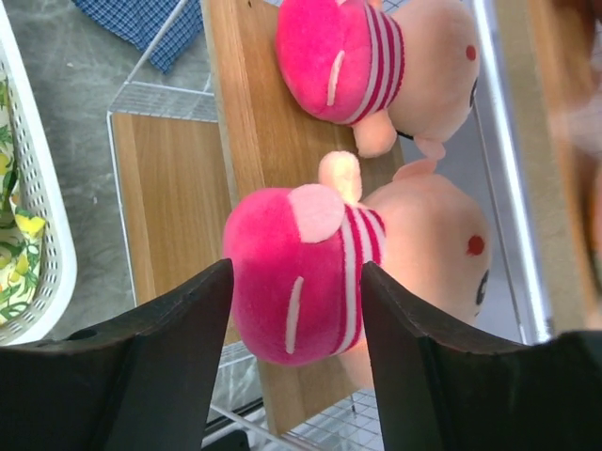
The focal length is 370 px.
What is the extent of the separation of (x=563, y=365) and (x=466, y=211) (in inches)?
7.40

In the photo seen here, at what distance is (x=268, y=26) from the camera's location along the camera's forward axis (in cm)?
26.6

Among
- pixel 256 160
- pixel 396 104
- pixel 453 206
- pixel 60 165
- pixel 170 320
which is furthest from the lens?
pixel 60 165

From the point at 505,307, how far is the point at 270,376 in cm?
23.9

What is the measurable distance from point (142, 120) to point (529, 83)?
424mm

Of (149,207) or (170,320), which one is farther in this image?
(149,207)

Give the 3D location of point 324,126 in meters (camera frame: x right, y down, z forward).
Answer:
(0.012, -0.075, 0.286)

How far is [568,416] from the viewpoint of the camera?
34 mm

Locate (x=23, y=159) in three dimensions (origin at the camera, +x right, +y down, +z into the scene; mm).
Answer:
(-249, -56, 319)

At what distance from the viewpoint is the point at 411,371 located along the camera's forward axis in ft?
0.24

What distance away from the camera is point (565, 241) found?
0.10m

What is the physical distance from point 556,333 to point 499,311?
0.27 m

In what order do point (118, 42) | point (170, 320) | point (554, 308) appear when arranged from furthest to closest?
point (118, 42)
point (554, 308)
point (170, 320)

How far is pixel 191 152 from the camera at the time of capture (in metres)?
0.47

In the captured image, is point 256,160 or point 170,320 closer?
point 170,320

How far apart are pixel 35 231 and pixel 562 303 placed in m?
0.36

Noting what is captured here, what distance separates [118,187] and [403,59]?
1.082 ft

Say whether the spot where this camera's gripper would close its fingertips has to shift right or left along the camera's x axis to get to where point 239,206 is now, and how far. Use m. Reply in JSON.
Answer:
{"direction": "left", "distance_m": 0.028}

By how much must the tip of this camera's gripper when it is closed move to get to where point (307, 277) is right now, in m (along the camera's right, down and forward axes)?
(0.005, 0.005, 0.012)

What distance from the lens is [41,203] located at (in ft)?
1.02

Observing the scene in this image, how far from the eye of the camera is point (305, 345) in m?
0.16

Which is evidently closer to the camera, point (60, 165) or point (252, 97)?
point (252, 97)

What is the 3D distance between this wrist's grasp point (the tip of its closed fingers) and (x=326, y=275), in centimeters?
2.1

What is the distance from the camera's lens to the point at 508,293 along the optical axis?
332 millimetres

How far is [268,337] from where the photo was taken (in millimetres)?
163

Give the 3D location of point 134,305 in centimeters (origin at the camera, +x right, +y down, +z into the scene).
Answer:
(-19.2, 9.1, 40.8)

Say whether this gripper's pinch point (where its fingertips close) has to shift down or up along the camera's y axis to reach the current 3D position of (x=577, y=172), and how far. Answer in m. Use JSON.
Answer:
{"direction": "up", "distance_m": 0.034}
